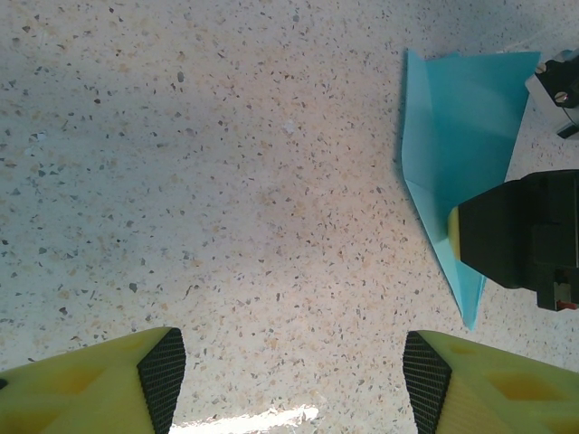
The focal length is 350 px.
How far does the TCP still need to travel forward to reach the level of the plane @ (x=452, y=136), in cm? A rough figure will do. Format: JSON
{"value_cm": 19}
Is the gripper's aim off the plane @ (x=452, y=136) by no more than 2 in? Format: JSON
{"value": false}
